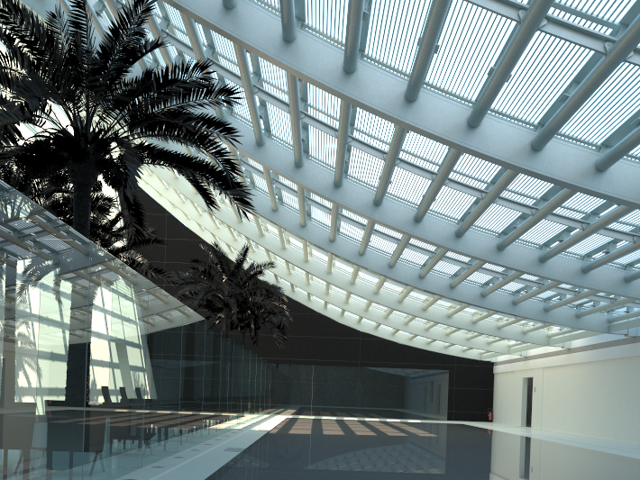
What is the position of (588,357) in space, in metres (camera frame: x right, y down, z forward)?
(9.35, 4.04, 27.09)

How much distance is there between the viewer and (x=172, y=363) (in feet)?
42.5

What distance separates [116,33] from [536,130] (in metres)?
6.19

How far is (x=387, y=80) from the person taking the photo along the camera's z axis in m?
11.7

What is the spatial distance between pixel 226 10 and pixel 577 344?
20785 mm

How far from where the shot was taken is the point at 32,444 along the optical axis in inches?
257

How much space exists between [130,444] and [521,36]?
6.72 metres

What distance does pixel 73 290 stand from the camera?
777 cm

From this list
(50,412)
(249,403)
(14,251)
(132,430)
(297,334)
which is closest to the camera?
(14,251)

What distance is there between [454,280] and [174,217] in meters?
23.6

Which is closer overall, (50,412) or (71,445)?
(50,412)

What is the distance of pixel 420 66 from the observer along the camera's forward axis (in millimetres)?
10516

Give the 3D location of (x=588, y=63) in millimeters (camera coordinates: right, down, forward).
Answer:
(3118, -2003, 9699)

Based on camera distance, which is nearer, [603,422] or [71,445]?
[71,445]

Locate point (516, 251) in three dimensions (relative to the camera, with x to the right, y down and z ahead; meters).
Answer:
(4.29, 0.27, 17.46)

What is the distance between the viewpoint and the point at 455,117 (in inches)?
458

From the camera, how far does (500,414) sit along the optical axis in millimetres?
39338

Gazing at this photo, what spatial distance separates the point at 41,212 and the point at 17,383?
1529 millimetres

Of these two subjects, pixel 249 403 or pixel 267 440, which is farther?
pixel 249 403

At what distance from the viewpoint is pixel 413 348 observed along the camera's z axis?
41720 millimetres

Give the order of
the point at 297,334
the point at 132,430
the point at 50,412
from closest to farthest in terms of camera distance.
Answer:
the point at 50,412 → the point at 132,430 → the point at 297,334

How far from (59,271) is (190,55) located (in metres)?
8.56

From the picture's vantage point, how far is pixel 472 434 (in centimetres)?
2618
